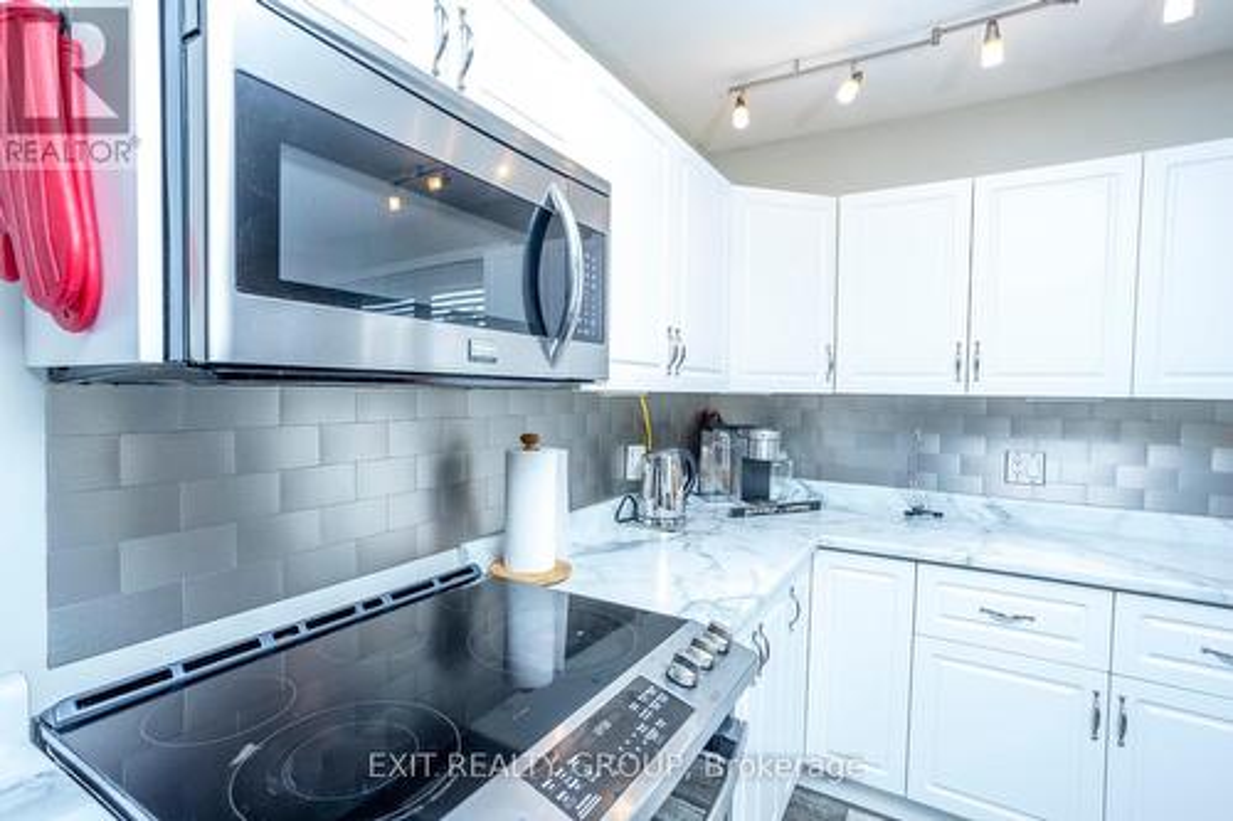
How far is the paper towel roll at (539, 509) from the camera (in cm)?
136.4
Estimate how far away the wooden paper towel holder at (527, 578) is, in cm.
137.6
